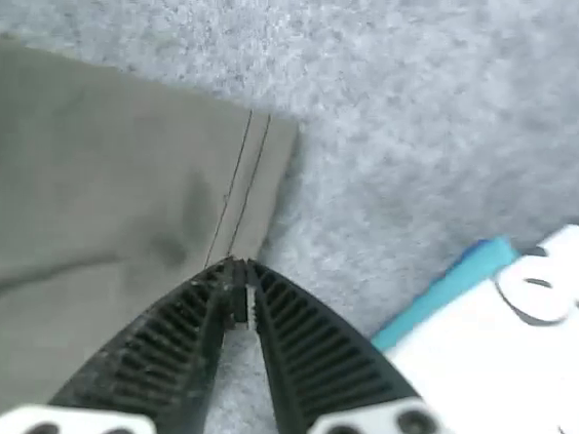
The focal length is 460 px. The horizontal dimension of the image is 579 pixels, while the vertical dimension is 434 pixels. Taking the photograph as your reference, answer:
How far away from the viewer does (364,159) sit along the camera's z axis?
190 mm

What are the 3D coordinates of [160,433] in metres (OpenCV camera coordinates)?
(-0.021, 0.035, 0.077)

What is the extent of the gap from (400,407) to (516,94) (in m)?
0.151

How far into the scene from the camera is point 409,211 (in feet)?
0.652

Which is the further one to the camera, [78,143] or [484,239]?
[484,239]

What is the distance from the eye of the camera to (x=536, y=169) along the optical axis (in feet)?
0.651

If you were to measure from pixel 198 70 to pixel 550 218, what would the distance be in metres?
0.160

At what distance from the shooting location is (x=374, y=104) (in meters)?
0.183

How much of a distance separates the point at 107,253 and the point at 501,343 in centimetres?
14.1

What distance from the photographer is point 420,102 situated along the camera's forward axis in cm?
18.5

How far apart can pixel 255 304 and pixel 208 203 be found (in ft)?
0.202

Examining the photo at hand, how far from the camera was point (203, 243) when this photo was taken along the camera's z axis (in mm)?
175

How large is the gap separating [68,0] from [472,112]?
157mm

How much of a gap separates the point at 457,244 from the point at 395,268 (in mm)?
28

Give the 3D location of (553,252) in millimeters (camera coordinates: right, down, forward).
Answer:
(92, 13, 167)

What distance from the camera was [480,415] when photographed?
161 mm

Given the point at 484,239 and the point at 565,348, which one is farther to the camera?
the point at 484,239

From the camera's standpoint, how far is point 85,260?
16.9 centimetres

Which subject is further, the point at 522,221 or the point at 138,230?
the point at 522,221

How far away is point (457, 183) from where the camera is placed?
0.646 feet

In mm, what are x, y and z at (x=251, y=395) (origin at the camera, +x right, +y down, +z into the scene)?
(-18, 82, 217)
